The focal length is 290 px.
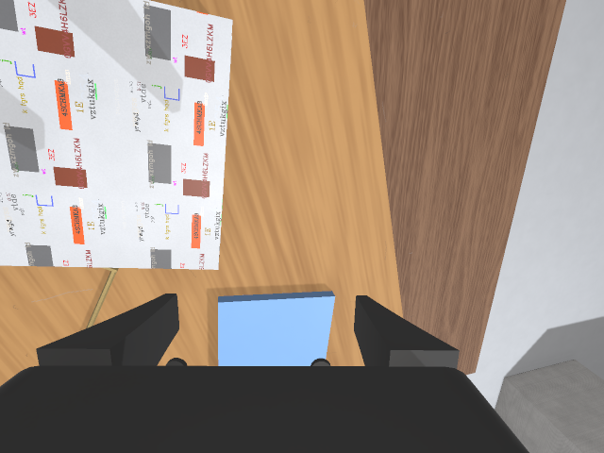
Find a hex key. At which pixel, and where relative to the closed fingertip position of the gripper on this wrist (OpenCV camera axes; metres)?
(102,295), offset (-0.119, 0.012, 0.078)

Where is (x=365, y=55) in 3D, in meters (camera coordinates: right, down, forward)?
(0.040, -0.107, 0.183)

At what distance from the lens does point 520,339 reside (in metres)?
1.392

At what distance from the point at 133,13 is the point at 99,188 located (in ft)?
0.263

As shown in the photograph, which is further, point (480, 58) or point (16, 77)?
point (480, 58)

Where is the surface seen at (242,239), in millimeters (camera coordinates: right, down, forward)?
(-42, 9, 208)

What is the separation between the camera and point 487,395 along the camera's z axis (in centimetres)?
149.8

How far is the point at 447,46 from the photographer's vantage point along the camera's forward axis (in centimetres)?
19.3

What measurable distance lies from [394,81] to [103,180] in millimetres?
181

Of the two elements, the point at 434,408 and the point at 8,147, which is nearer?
the point at 434,408

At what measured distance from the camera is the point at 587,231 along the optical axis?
1.233 meters

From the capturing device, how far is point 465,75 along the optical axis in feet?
0.665

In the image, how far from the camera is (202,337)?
229 millimetres

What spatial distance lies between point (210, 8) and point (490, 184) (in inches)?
9.19

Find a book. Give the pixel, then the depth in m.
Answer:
[111, 134], 0.139 m

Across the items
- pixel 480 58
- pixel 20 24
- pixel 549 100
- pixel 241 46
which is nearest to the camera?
pixel 20 24

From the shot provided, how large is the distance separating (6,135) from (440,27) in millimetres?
243

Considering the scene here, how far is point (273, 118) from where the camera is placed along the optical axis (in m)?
0.184

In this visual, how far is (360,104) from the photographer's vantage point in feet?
0.633

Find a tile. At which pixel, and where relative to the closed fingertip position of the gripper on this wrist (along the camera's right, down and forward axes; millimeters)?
(274,328), offset (-8, 46, 114)
